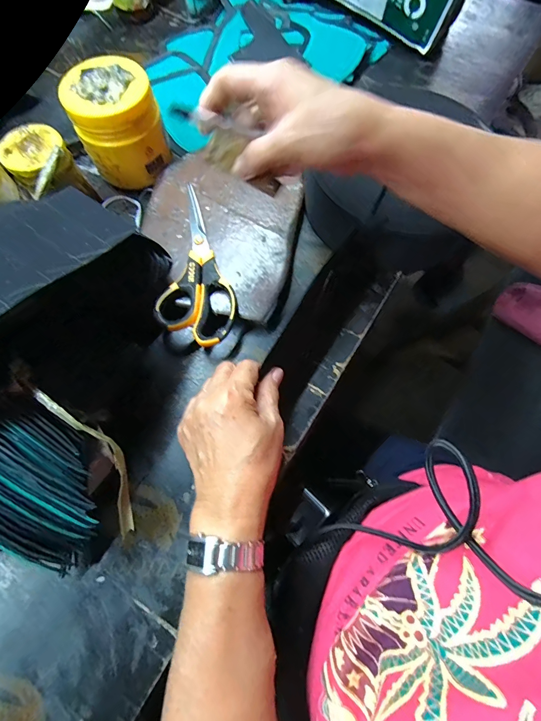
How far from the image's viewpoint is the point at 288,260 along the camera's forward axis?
0.396m

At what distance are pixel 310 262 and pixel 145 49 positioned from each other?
457 mm

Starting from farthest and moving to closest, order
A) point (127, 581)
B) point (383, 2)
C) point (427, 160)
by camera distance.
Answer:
point (383, 2) > point (127, 581) > point (427, 160)

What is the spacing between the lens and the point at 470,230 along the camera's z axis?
0.282 meters

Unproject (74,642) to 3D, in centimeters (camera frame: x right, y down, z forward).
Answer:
(-16.0, 23.0, 29.0)

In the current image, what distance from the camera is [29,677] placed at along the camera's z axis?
0.925 ft

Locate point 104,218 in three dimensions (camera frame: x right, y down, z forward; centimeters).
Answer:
(-12.8, -11.0, 27.3)

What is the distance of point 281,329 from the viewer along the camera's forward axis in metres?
0.383

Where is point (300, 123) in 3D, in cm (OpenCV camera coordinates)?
(2.0, -15.9, 23.8)

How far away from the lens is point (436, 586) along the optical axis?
211 mm

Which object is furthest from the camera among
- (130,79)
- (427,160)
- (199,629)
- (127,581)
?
(130,79)

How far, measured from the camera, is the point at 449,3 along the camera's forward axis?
18.64 inches

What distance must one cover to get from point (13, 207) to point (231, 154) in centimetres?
16.6

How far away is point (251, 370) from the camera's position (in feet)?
0.950

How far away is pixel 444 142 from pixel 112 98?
32.5 centimetres

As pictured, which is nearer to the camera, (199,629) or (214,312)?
(199,629)

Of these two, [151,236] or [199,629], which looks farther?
[151,236]

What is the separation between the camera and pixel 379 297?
0.398 m

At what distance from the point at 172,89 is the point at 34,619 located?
0.634m

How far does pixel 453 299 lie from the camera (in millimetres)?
927

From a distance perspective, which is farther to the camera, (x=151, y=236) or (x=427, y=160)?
(x=151, y=236)

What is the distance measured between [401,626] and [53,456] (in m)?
0.249

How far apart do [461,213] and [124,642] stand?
1.421 feet
